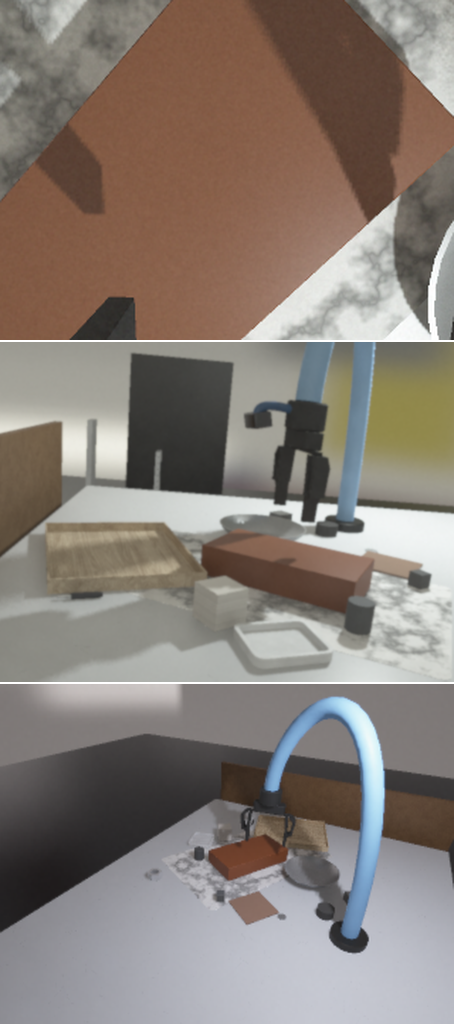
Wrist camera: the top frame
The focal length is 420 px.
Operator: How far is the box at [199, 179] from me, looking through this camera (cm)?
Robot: 18.4 cm
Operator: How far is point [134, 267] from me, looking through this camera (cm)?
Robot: 19.4 cm
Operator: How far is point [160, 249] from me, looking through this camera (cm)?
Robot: 19.1 cm
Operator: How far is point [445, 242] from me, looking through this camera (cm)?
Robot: 19.1 cm
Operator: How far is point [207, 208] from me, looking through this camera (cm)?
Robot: 18.6 cm
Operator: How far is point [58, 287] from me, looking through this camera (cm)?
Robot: 20.0 cm
